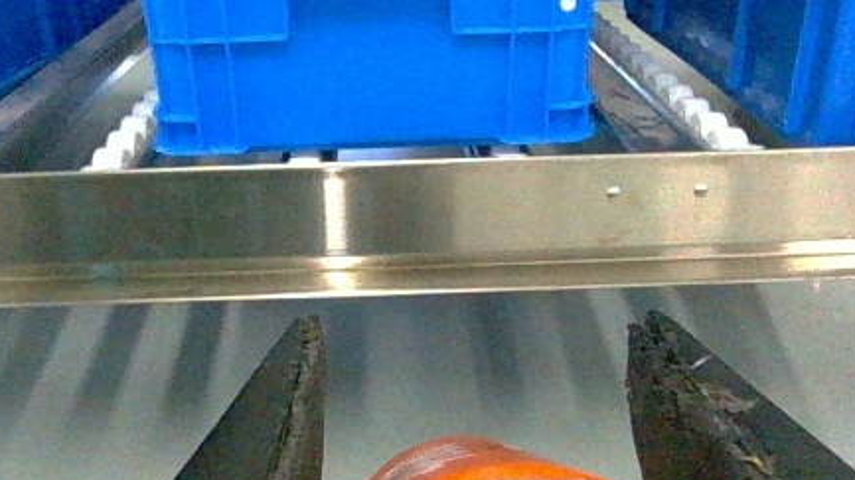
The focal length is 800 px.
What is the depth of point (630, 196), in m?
0.512
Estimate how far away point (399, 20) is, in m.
0.518
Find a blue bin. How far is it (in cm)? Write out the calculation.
Position in the image: (403, 6)
Endpoints: (150, 16), (592, 2)
Size in pixels = sqrt((592 - 150)**2 + (16 - 2)**2) = 442 px
True size ~ 28.9 cm
Depth = focal length * true size / size in pixels = 800 * 28.9 / 442 = 52.3 cm
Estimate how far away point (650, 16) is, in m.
0.828
